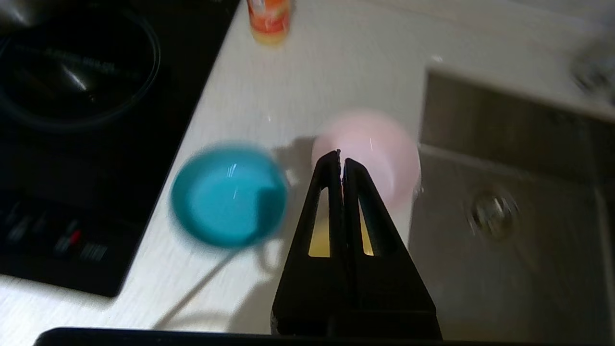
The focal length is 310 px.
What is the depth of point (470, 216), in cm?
60.8
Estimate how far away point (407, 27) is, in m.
0.45
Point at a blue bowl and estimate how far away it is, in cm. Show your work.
Pixel: (226, 192)
Endpoints: (228, 144), (228, 247)
Size in the image = 247 - 144 = 103 px
True size ≈ 10.3 cm
Depth = focal length × true size / size in the image = 310 × 10.3 / 103 = 31.0 cm
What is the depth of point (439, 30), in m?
0.46
